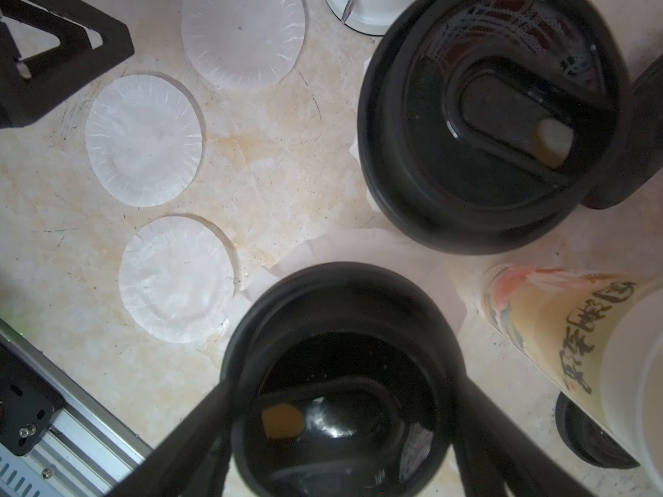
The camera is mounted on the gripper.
Weighing the surface at x=440, y=414 against the surface at x=186, y=293 for camera distance, the nearer is the surface at x=440, y=414.
The surface at x=81, y=386 is more remote from the camera than the surface at x=354, y=37 by 44 millimeters.
The distance between the lens and the surface at x=143, y=94 is 281 millimeters.
From where the picture was taken, the surface at x=21, y=411 is about 299 millimeters away.
The distance separating the surface at x=186, y=293 and the surface at x=81, y=386 is roughly 153 millimeters.
Measured point to point, the surface at x=21, y=411 and the surface at x=354, y=37 are 486 millimeters apart.
The segment joining the surface at x=143, y=94 and the surface at x=440, y=414 has a length of 351 millimeters.
